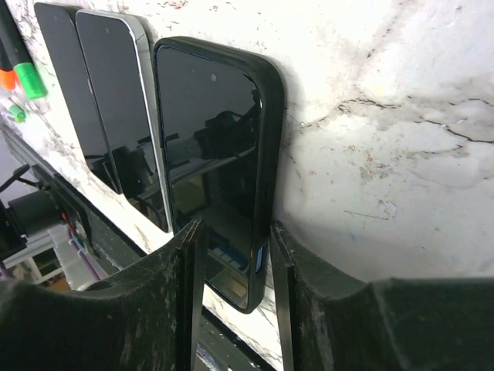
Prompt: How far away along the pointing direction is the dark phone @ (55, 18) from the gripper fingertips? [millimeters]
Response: 139 millimeters ahead.

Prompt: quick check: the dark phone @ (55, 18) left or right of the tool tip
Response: Left.

